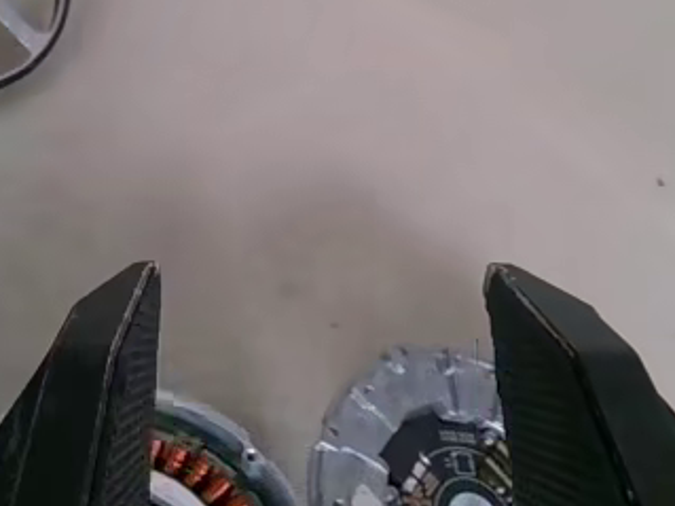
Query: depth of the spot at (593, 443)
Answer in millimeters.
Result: 78
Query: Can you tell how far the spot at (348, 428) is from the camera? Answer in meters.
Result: 0.204
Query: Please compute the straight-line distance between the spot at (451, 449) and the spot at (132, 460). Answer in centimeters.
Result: 15.3
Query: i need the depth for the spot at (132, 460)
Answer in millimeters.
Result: 80
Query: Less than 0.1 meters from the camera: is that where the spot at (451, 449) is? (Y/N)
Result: N
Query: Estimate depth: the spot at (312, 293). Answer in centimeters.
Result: 25.3
